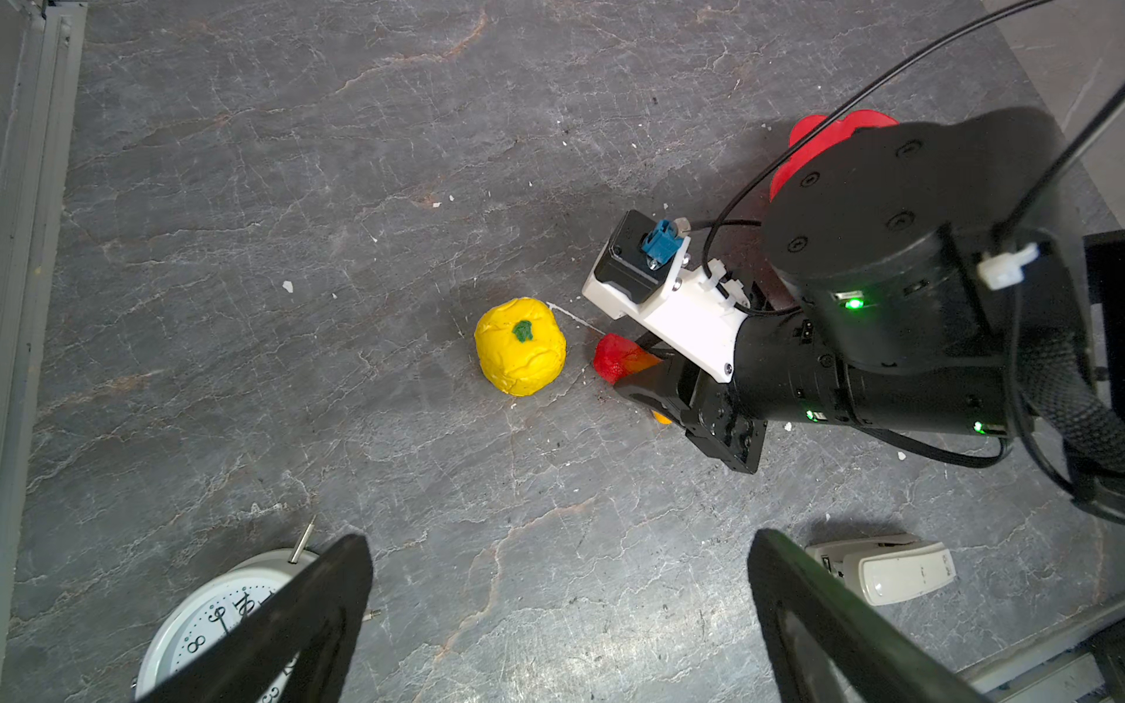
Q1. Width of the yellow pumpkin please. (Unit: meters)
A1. ~0.06 meters

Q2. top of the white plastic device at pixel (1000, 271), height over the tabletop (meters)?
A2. ~0.23 meters

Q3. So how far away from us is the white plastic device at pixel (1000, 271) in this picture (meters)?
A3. ~0.12 meters

